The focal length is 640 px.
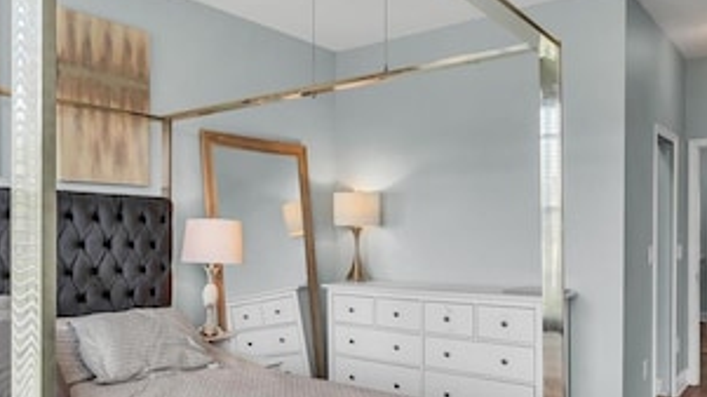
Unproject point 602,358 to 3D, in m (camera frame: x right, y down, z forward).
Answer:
(1.42, 0.96, 3.98)

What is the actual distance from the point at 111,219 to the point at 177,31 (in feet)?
4.05

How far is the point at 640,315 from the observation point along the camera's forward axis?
14.2ft

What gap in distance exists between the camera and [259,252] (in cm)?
379

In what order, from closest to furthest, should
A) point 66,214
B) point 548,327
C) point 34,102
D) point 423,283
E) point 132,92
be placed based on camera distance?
point 34,102
point 548,327
point 66,214
point 132,92
point 423,283

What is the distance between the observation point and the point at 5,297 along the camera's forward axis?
2370 millimetres

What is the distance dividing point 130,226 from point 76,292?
45 centimetres

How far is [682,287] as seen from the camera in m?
5.64

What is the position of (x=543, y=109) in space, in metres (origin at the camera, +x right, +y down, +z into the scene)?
(0.61, -0.29, 2.33)

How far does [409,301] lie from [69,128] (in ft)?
7.54

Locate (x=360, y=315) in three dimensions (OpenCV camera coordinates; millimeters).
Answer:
(21, 794, 4271)

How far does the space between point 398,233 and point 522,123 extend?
1.11m

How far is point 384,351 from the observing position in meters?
4.17

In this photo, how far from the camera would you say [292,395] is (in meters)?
2.21

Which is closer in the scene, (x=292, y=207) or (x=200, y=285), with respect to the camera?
(x=200, y=285)

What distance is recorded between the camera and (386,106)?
4.85m

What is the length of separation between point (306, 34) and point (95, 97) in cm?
189

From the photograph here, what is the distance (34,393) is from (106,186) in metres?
2.55

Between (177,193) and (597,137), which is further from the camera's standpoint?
(597,137)

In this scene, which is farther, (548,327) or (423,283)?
(423,283)

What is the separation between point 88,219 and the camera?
9.36 ft

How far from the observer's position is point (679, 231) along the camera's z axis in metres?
5.56

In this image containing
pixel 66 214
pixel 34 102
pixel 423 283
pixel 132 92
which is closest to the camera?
pixel 34 102
